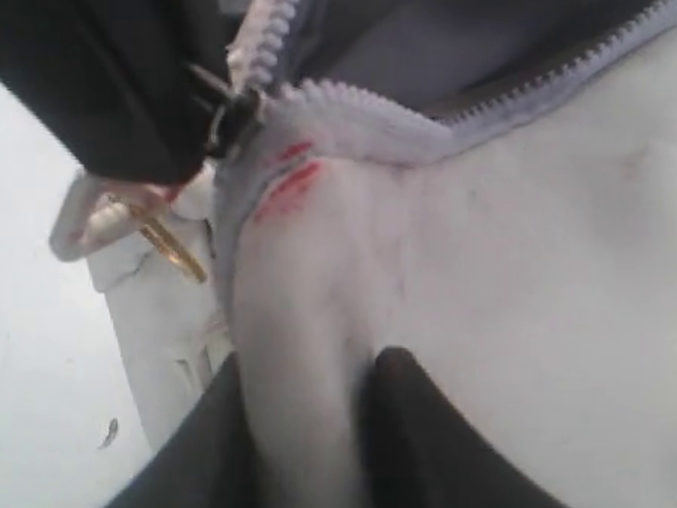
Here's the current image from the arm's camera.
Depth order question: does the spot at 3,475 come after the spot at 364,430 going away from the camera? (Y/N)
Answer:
Y
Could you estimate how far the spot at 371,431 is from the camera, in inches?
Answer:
4 inches from the camera.
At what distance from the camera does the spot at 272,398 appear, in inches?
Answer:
The spot at 272,398 sits about 4 inches away.
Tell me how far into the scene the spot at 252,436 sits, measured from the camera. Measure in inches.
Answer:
Its depth is about 4 inches.
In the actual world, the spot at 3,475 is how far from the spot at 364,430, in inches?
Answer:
That's roughly 9 inches.
